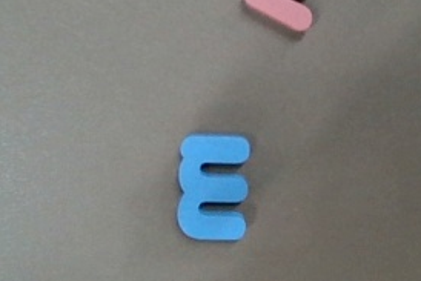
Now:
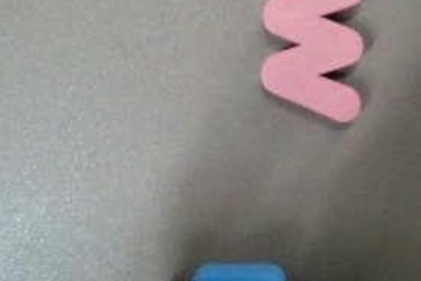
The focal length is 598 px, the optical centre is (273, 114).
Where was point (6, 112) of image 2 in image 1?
[47, 9]
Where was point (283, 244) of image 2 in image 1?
[250, 121]
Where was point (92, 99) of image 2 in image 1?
[115, 4]
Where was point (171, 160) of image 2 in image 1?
[171, 54]
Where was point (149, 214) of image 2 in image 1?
[152, 93]
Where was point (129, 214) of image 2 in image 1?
[137, 92]
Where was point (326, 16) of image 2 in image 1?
out of view
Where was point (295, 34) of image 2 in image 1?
out of view
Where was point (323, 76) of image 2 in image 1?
out of view
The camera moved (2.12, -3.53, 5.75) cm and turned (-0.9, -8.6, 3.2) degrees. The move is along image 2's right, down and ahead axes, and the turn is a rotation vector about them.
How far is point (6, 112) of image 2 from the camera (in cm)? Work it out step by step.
Same point in image 1: (47, 9)
Lens distortion: small
With the camera's turn undone = (47, 9) rotated by (0.9, 8.6, -3.2) degrees = (139, 14)
Shift in x = 139 - 6 = 133 px
Pixels from centre = 139 - 273 = -134 px
Depth = (focal length * move right - pixels from centre * move ahead) / shift = (598 * 2.12 - (-134) * 5.75) / 133 = (1267.76 - (-770.5)) / 133 = 2038.26 / 133 = 15.3 cm
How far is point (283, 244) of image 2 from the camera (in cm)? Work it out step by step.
Same point in image 1: (250, 121)
Lens distortion: small
With the camera's turn undone = (250, 121) rotated by (0.9, 8.6, -3.2) degrees = (340, 110)
Shift in y = 110 - 244 = -134 px
Pixels from centre = 110 - 114 = -4 px
Depth = (focal length * move down - pixels from centre * move ahead) / shift = (598 * (-3.53) - (-4) * 5.75) / (-134) = (-2110.94 - (-23)) / (-134) = -2087.94 / (-134) = 15.6 cm
